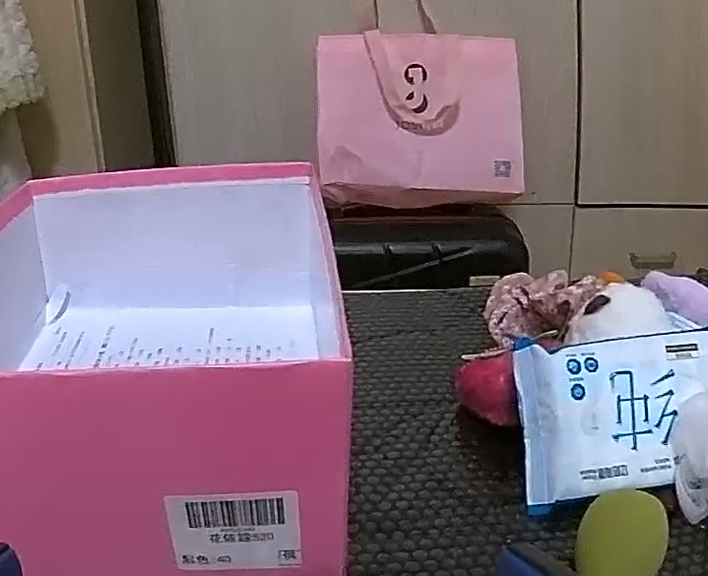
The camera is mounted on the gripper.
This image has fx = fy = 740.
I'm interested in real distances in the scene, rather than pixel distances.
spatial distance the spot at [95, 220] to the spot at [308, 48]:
29.6 inches
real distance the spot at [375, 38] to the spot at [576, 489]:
35.7 inches
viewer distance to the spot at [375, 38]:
43.0 inches
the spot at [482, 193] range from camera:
43.5 inches
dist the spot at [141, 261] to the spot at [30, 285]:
3.2 inches
